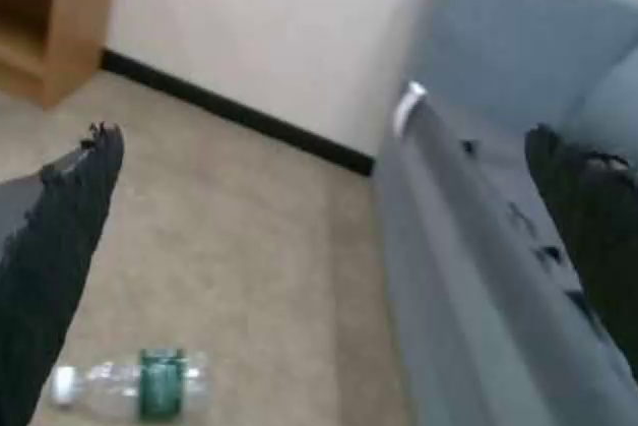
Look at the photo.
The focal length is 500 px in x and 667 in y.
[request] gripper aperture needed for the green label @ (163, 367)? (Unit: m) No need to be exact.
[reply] Somewhere near 0.05 m.
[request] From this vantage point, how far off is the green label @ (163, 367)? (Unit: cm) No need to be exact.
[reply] Around 59 cm.
